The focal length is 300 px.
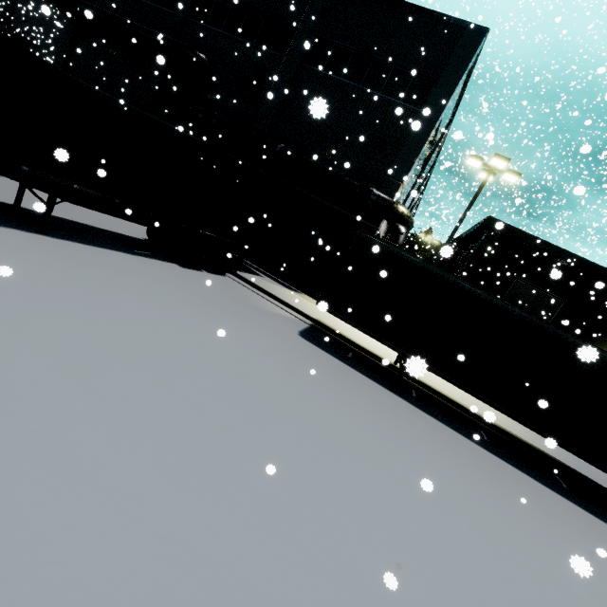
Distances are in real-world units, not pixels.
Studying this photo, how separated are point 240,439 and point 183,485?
1.12 m

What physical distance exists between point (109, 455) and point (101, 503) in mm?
530

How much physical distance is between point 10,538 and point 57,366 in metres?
2.18

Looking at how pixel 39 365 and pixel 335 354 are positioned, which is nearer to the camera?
pixel 39 365

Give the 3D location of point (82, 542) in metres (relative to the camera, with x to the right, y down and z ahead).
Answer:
(-1.75, 1.90, 2.41)

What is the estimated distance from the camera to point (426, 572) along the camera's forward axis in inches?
149

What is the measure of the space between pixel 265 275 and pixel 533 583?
14139 millimetres

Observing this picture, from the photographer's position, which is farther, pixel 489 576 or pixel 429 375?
pixel 429 375

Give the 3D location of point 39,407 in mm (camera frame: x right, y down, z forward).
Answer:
(-2852, 1121, 3277)

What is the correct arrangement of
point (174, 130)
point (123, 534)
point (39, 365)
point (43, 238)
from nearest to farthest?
point (123, 534) < point (39, 365) < point (43, 238) < point (174, 130)

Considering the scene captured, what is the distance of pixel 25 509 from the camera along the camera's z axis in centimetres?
242

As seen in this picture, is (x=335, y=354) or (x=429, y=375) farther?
(x=429, y=375)

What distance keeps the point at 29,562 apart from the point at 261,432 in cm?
287

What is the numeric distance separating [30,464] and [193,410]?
1.87 meters

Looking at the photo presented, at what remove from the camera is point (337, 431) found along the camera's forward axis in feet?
19.1

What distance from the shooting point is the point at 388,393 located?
9.36 metres

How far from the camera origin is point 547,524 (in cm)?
655

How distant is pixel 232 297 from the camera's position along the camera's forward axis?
34.8 feet

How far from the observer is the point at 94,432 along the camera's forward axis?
332 cm

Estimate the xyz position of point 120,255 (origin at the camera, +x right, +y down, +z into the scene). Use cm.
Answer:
(-537, -141, 893)

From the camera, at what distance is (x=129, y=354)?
192 inches

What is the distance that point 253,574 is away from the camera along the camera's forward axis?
9.20 feet

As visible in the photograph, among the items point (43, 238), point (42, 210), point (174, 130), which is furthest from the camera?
point (174, 130)
